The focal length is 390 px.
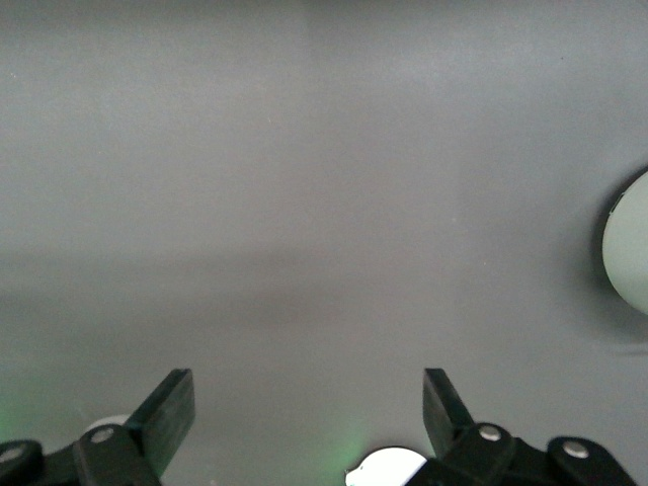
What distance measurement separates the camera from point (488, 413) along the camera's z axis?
67.5cm

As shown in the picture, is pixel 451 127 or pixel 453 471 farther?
pixel 451 127

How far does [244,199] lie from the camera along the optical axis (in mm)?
610

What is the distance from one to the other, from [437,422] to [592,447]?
4.4 centimetres

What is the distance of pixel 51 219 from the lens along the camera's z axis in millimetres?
649

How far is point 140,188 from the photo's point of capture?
24.42 inches

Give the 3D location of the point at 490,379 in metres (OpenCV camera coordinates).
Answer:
(0.276, 0.227, 0.656)

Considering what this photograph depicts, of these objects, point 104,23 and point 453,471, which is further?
point 104,23

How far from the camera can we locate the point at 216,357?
69.3cm

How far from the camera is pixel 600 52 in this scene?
51.0cm

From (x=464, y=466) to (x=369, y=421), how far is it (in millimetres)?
671

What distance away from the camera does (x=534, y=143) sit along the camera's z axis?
1.800ft

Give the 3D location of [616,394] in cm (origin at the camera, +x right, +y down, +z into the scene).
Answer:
(47.9, 24.8, 64.3)

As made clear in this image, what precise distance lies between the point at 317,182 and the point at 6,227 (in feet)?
1.770

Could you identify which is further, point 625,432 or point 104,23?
point 625,432

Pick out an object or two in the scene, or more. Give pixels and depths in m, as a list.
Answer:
- pale green pot [627,254]: 0.512 m

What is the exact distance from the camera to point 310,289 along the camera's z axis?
0.640m

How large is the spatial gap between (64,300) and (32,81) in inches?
14.23
